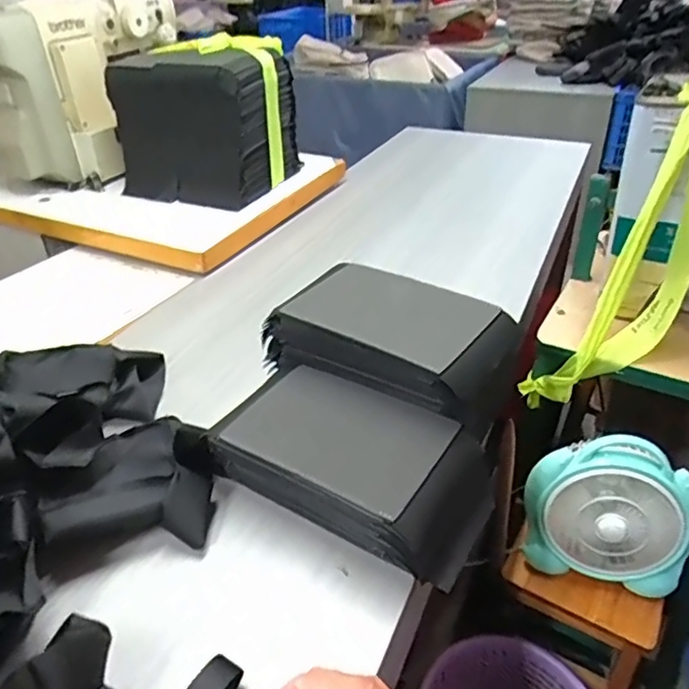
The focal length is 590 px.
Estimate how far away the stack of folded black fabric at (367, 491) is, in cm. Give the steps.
Endpoints: (236, 408), (479, 537)
Physical size ≈ 30.6 cm
Size in the image = √((479 − 236)² + (537 − 408)²) = 275 px
Distance = focal length × physical size ÷ size in the image = 590 × 30.6 ÷ 275 = 65.7 cm
